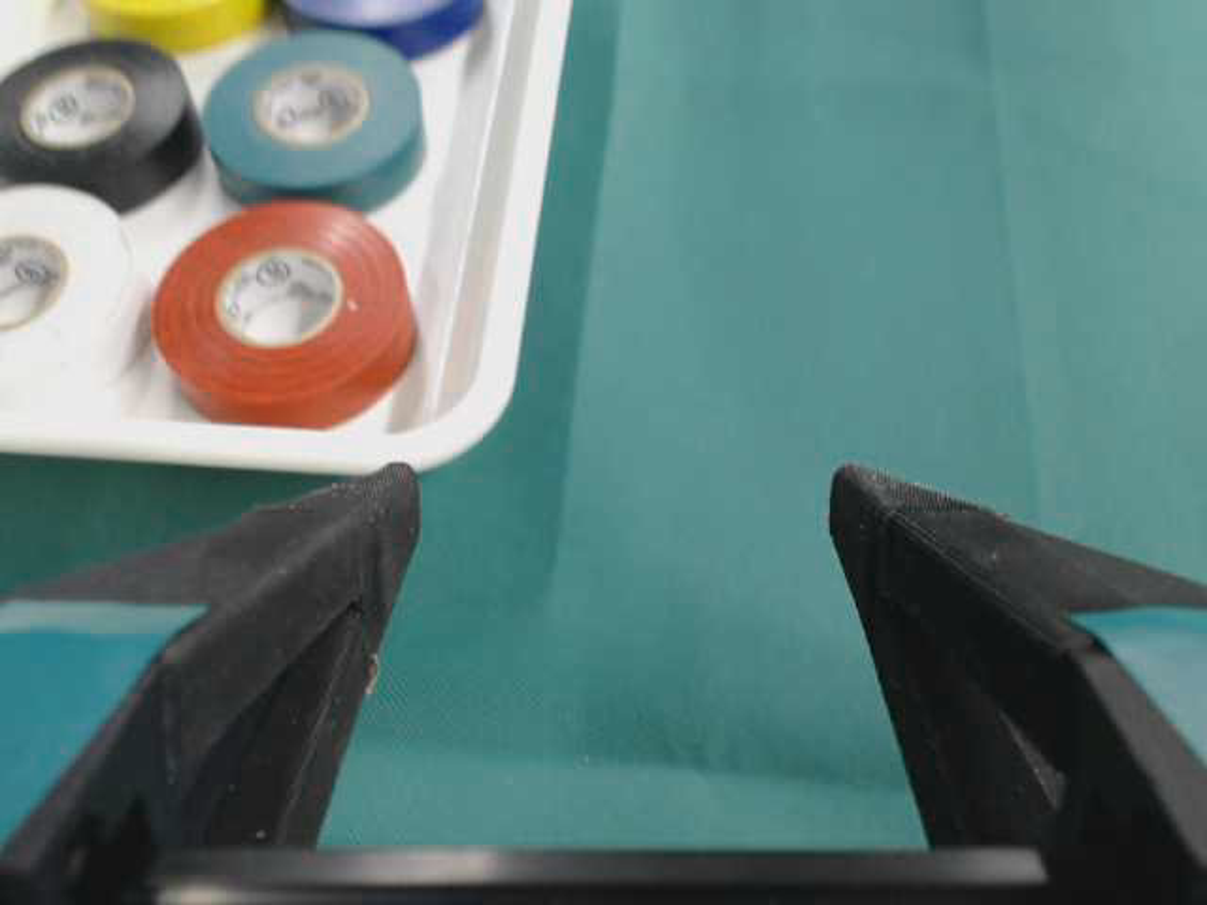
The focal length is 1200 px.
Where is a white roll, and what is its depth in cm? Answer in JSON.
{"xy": [72, 300], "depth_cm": 34.7}
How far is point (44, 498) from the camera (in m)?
0.333
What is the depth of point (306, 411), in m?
0.332
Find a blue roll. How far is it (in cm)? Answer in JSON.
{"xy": [417, 27], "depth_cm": 41.5}
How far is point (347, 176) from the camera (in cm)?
37.0
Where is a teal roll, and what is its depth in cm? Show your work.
Position in the image: (315, 117)
Edges: (204, 120), (421, 120)
Size in the image = 421 - 204 = 217 px
Real size ≈ 6.9 cm
Depth = focal length * real size / size in the image = 1200 * 6.9 / 217 = 38.2 cm
